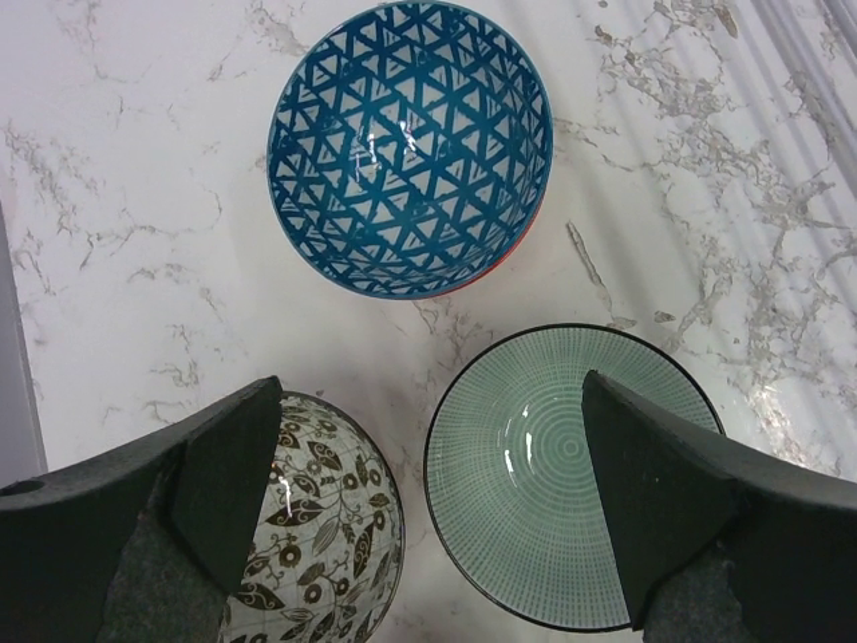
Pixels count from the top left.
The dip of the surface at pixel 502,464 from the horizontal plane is 43°.
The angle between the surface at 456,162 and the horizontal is 17°.
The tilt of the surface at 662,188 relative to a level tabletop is 0°.
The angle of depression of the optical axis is 74°.
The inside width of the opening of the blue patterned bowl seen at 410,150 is 109mm.
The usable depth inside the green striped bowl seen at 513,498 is 44mm.
